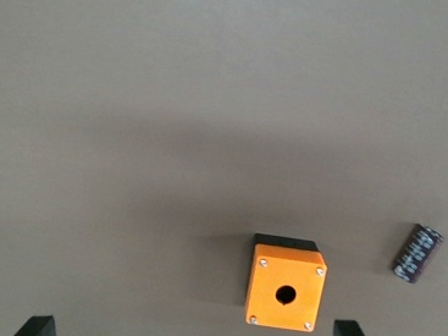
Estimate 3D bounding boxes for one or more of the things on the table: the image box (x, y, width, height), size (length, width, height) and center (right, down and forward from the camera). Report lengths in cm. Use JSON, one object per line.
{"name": "orange box", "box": [245, 233, 82, 99], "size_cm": [8.3, 7.5, 6.2], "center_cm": [6.4, 12.0, 51.8]}
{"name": "black cylindrical capacitor", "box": [392, 224, 51, 59], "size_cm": [6.2, 2.6, 2.7], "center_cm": [21.4, 9.3, 52.7]}

